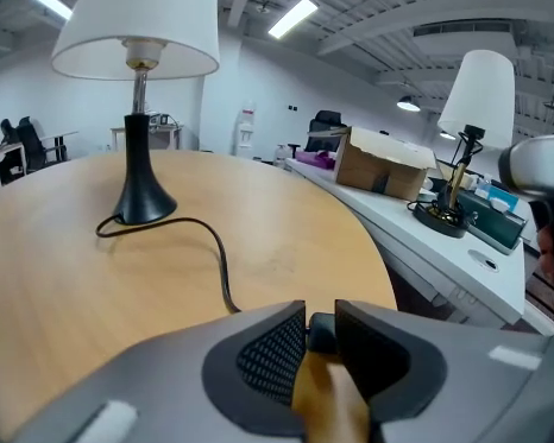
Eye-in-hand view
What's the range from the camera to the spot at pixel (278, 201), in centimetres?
35
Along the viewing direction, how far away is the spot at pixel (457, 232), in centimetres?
24
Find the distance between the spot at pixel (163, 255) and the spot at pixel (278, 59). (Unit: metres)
4.25
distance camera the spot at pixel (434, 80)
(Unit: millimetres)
2084
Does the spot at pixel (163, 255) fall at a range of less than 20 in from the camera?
Yes
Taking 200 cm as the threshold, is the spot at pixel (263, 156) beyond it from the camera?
Yes
